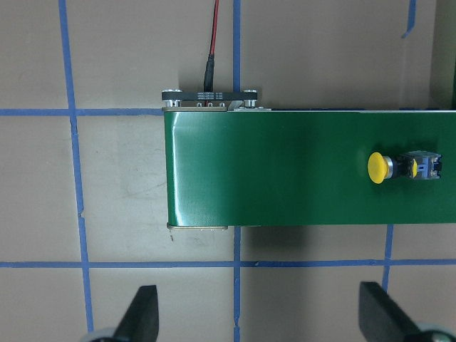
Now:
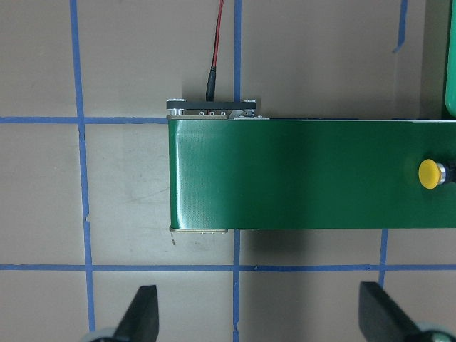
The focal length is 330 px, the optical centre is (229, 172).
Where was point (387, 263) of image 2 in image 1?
[392, 258]
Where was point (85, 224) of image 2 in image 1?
[80, 220]
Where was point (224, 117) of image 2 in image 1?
[223, 108]
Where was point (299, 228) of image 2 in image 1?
[302, 224]
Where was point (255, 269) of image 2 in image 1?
[256, 265]
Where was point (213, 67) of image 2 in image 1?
[211, 55]
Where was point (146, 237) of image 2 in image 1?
[143, 233]
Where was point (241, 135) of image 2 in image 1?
[241, 128]
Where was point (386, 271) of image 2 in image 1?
[391, 266]
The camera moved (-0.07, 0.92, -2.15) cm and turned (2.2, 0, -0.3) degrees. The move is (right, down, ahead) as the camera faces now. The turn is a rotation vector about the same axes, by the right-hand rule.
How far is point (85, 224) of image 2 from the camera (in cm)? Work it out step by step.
Match in image 1: (80, 220)
Lens distortion: small
Corrected for the turn = (80, 220) rotated by (-2.2, 0, 0.3) degrees = (79, 232)
Parallax in y = 232 - 224 = 8 px, too small to triangulate
Depth by eye ≈ 53.0 cm
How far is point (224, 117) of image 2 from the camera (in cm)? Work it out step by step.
Match in image 1: (223, 108)
Lens distortion: small
Corrected for the turn = (223, 108) rotated by (-2.2, 0, 0.3) degrees = (223, 121)
Parallax in y = 121 - 117 = 4 px, too small to triangulate
Depth by eye ≈ 43.4 cm
